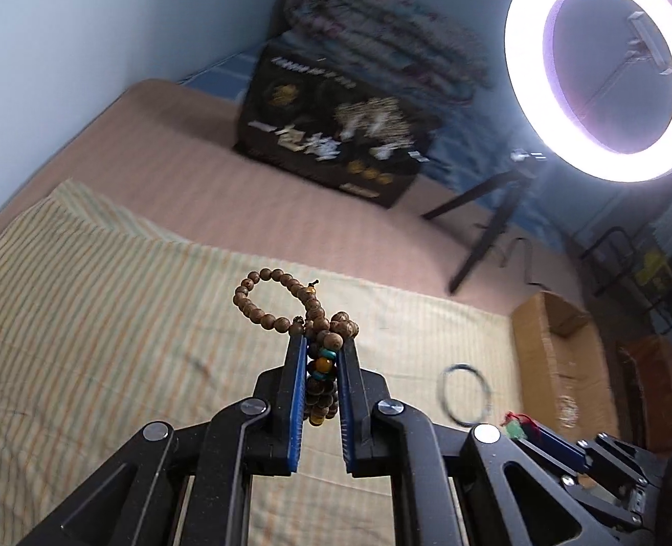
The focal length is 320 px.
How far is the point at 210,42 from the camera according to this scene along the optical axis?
51.4cm

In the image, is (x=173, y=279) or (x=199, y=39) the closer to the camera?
(x=173, y=279)

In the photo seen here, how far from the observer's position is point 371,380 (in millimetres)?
102

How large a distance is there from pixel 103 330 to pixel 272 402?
194 millimetres

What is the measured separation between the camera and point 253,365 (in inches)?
9.19

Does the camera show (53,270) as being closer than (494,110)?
Yes

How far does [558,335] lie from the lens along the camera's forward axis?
0.412 metres

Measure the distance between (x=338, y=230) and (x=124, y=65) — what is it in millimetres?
407

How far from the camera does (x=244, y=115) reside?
329mm

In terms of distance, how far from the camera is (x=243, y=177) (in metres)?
0.352

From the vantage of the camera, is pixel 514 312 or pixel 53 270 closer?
pixel 53 270

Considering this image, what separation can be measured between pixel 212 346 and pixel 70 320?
12.3 centimetres

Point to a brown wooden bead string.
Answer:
(298,311)

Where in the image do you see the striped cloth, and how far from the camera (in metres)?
(87, 311), 0.192 metres

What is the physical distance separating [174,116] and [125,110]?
0.081 m

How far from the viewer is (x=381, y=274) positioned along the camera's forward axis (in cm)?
34.8

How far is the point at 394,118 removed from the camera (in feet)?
1.088

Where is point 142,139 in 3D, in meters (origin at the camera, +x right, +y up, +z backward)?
(-0.245, 0.170, -0.321)

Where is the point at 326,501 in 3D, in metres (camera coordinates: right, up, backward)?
(-0.005, -0.170, -0.190)

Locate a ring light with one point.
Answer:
[610,65]
